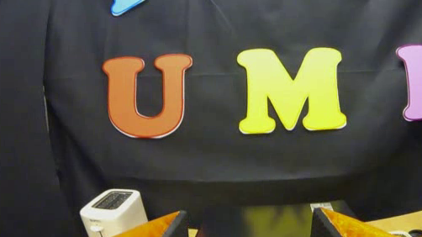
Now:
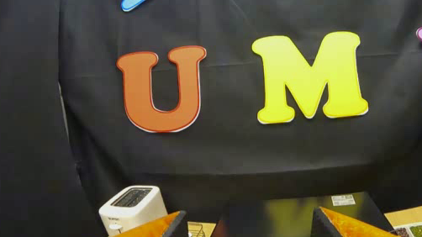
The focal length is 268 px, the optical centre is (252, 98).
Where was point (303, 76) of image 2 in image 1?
[284, 89]
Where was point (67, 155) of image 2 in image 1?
[48, 156]
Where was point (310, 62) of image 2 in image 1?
[292, 76]
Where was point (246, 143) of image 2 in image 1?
[226, 151]
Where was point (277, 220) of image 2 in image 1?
[255, 226]
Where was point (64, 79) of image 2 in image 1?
[49, 79]
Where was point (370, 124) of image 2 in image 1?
[347, 138]
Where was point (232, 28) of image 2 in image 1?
[218, 39]
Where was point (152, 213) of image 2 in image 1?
[132, 216]
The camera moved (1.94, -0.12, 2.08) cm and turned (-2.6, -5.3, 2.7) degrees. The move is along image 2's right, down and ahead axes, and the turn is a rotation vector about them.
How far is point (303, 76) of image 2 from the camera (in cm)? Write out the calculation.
Match in image 1: (284, 89)
Lens distortion: small
Without the rotation = (284, 89) rotated by (2.6, 5.3, -2.7) degrees = (309, 74)
Parallax in x = 309 − 303 = 6 px, too small to triangulate
Depth ≈ 71.4 cm
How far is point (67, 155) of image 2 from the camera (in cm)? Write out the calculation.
Match in image 1: (48, 156)
Lens distortion: too large to triangulate
Depth ≈ 70.2 cm
